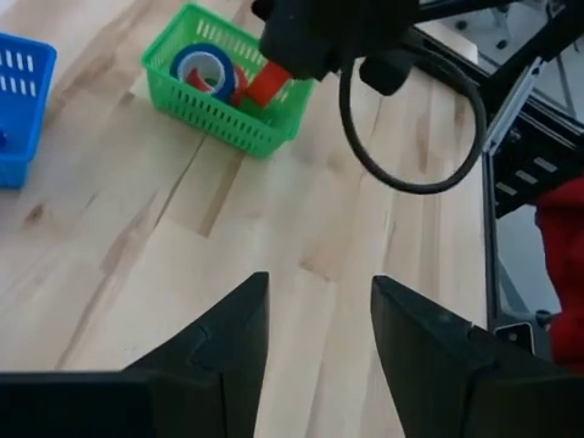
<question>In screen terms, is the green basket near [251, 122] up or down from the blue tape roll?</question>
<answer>Down</answer>
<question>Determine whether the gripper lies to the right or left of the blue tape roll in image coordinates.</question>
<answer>Right</answer>
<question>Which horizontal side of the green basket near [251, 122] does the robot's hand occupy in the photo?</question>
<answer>Right</answer>
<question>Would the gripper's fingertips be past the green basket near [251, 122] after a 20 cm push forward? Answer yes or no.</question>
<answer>No</answer>
